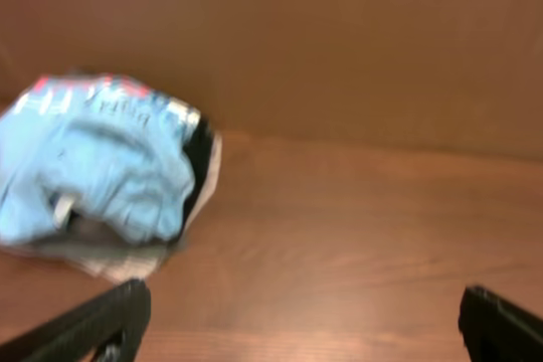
Q: Tell me whether the jaws would still fall short of the blue cloth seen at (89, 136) once pushed 0.5 m along their axis. (yes/no)
A: no
Q: If I wanted my jaws lined up with the blue cloth, how far would I slide sideways?
A: 0.256 m left
